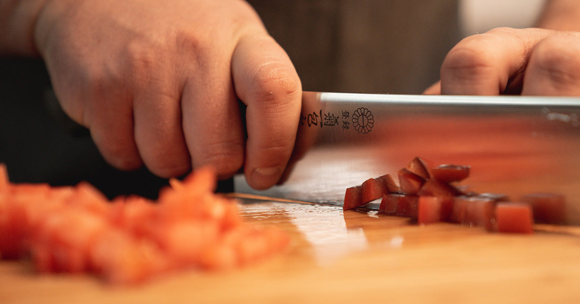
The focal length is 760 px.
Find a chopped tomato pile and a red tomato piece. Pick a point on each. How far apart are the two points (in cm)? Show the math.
Chopped tomato pile: pixel (452, 200), depth ~ 31.6 cm
Red tomato piece: pixel (547, 207), depth ~ 30.9 cm
Offset in the image plane ~ 3.7 cm
Depth offset = 31.6 - 30.9 = 0.7 cm
Straight-line distance = sqrt(offset in the image plane**2 + depth offset**2) = sqrt(3.7**2 + 0.7**2) = 3.8 cm
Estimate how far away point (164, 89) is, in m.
0.409
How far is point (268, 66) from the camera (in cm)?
37.7
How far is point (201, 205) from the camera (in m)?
0.245
